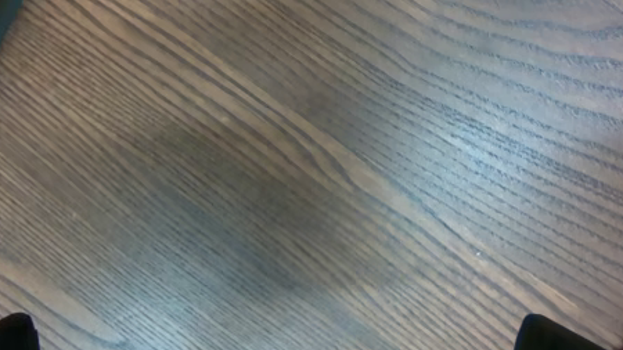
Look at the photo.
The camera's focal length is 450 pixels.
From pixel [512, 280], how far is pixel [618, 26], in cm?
approx. 13.1 cm

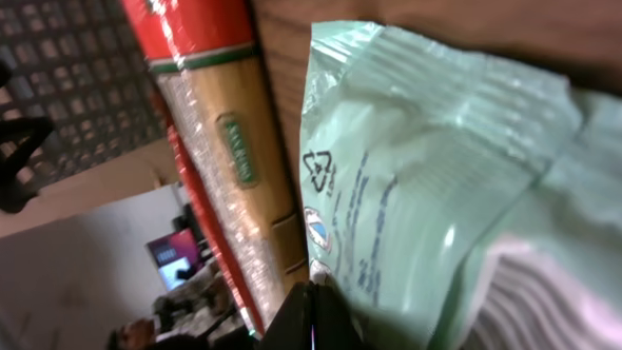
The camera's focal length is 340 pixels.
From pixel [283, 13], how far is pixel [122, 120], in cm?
approx. 48.1 cm

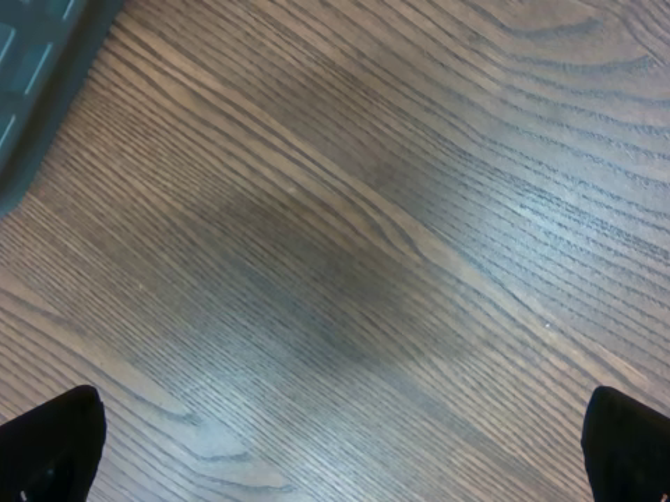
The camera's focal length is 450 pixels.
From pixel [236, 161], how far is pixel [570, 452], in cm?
approx. 23.3 cm

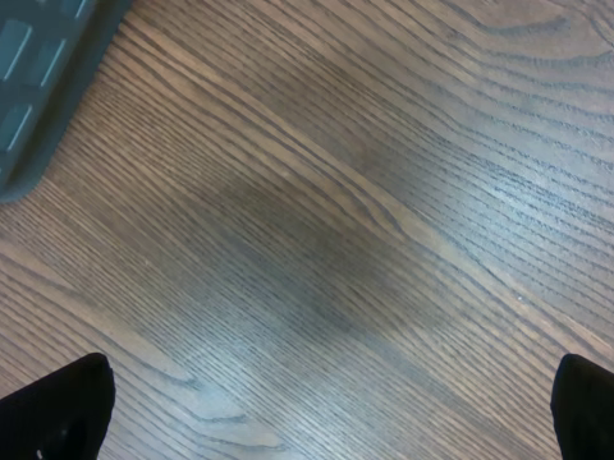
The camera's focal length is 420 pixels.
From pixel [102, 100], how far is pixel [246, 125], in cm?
approx. 8.8 cm

